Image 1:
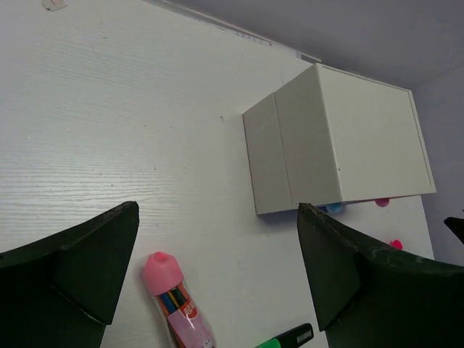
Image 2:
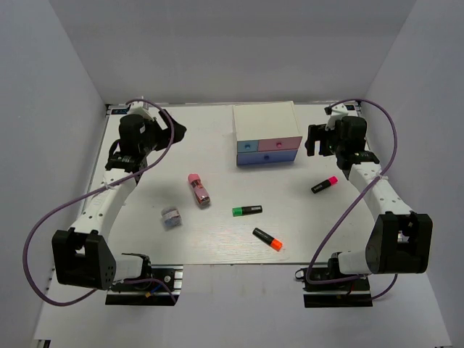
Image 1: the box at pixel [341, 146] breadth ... 17.0 centimetres
